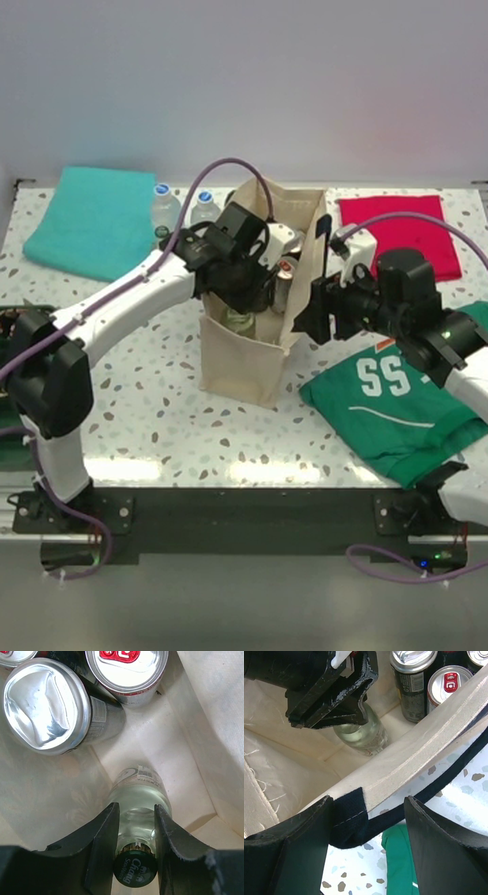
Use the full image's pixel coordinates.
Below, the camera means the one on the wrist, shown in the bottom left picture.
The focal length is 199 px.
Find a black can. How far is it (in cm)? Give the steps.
Location: (48, 704)
Edge pixels: (33, 750), (82, 677)
Size in the image = √((82 - 33)² + (750 - 677)²) = 88 px
Physical size ≈ 5.4 cm
Depth = focal length · physical size / size in the image = 199 · 5.4 / 88 = 12.2 cm
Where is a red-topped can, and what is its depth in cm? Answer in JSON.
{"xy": [126, 671], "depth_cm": 12.6}
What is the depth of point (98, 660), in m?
0.123
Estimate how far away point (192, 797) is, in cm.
28.5
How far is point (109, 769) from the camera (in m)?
0.273
